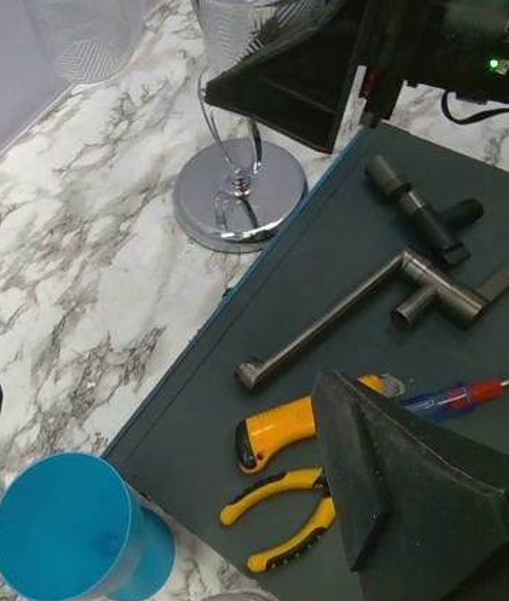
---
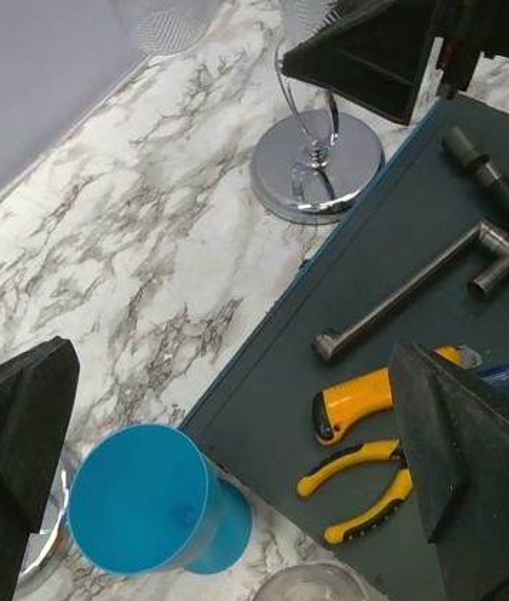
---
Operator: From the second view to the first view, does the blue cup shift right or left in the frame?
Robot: left
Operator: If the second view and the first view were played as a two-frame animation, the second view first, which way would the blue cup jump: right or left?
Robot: left
